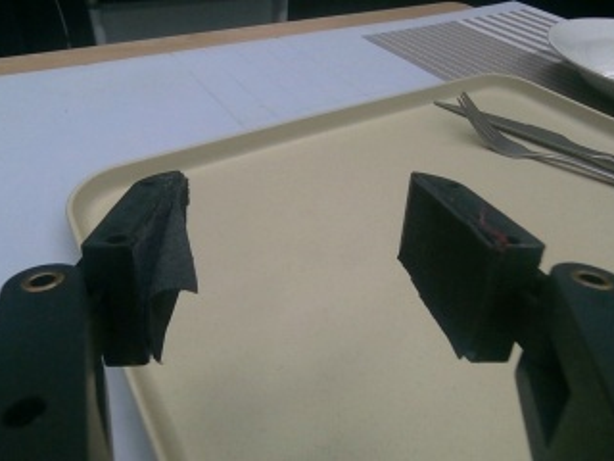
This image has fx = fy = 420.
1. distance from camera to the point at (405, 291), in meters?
Somewhere near 0.206 meters.
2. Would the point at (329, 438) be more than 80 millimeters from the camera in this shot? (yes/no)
Yes
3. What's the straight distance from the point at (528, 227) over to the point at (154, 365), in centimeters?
Estimated: 21.6 centimeters.
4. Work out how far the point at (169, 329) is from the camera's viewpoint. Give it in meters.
0.176 meters.
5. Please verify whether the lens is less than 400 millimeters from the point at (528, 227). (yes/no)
Yes
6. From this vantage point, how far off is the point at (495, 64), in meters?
I'd estimate 0.443 meters.
